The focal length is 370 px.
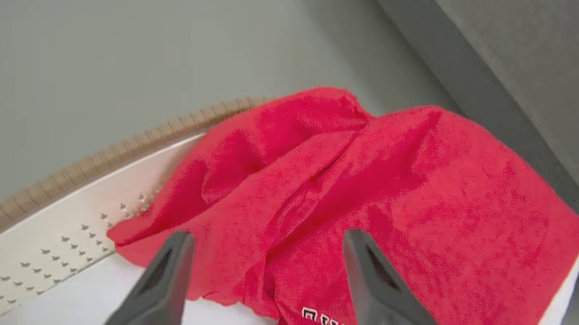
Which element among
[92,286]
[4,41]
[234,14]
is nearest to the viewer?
[92,286]

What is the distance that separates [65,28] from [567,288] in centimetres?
44.9

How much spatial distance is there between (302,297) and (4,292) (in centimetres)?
18.1

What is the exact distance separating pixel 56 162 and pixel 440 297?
32.0 centimetres

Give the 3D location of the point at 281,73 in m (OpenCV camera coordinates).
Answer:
(-0.008, -0.097, 0.424)

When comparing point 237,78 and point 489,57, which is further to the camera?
point 237,78

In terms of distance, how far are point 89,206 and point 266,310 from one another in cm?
12.0

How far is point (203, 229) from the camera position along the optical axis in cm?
17.7

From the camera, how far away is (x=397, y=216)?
18.1 centimetres

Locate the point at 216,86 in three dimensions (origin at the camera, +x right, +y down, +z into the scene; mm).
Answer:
(-76, -78, 395)

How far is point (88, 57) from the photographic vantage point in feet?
1.20

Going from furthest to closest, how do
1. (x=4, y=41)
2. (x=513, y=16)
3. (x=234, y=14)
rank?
(x=234, y=14)
(x=4, y=41)
(x=513, y=16)

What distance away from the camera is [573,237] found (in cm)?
17.6

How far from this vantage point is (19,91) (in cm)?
33.3

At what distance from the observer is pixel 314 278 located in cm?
19.7

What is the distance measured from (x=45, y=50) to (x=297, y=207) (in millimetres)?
327

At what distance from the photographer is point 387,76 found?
18.18 inches

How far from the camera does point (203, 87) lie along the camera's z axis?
0.39 metres

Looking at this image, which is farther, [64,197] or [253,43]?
[253,43]

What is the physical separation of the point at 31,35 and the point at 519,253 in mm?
438

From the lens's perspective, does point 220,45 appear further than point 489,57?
Yes

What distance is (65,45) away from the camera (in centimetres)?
36.5

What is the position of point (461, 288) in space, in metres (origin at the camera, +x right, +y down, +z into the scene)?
(0.080, 0.058, 0.170)
